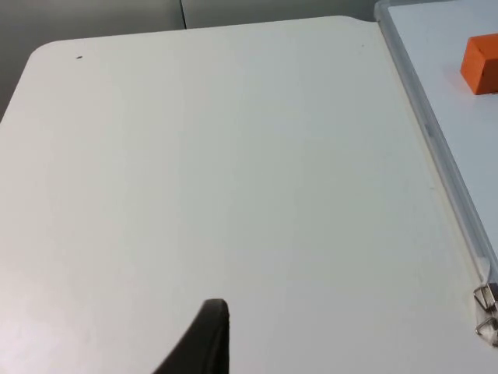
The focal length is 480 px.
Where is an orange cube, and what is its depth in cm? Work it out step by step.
Pixel: (479, 65)
Opposite edges: (479, 36), (479, 93)
Size in pixels = 93 - 36 = 57 px
Real size ≈ 6.7 cm
Depth = focal length · real size / size in pixels = 480 · 6.7 / 57 = 56.4 cm
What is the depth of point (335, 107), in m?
0.607
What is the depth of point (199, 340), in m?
0.092
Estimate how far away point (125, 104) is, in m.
0.642
